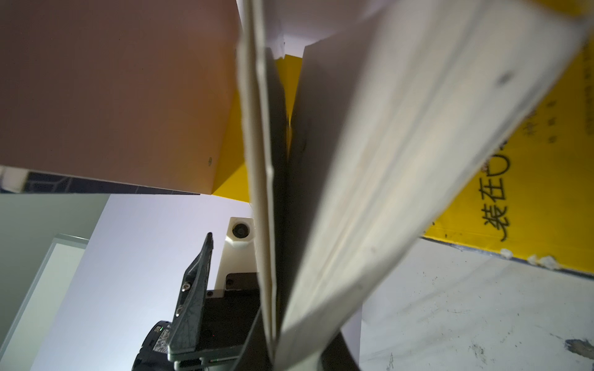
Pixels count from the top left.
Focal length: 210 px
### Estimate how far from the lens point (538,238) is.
~10.1 cm.

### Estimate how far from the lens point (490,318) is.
~28.6 cm.

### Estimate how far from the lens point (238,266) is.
~23.4 cm.

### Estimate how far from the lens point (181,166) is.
~17.9 cm.

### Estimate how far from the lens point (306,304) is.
~6.8 cm.

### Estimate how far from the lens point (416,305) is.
~42.9 cm.

